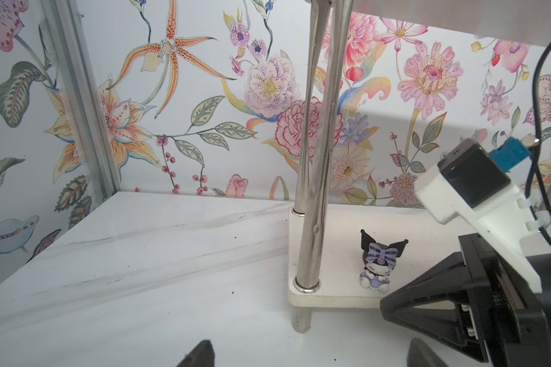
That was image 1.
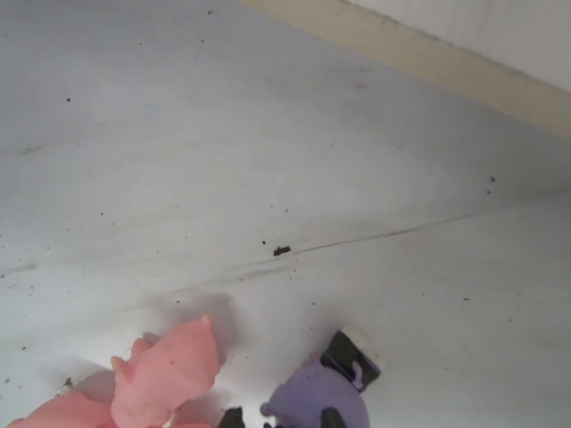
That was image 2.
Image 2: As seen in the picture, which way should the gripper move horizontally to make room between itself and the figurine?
right
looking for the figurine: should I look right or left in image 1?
right
